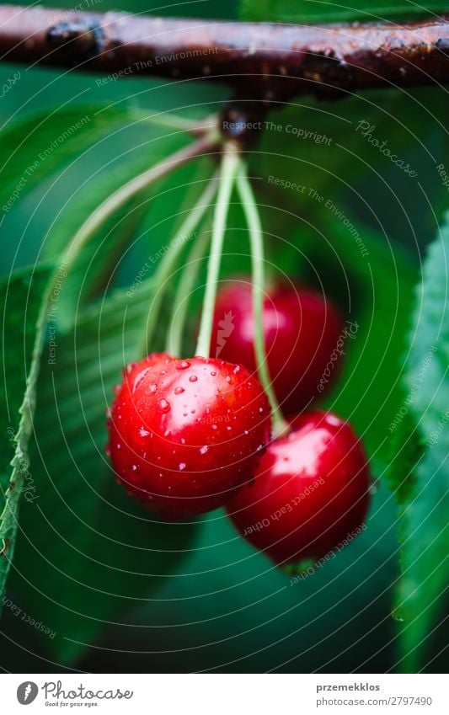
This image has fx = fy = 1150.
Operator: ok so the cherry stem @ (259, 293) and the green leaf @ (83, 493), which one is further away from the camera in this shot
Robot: the green leaf
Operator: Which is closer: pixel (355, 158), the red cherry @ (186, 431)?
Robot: the red cherry @ (186, 431)
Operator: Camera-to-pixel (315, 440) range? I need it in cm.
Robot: 16 centimetres
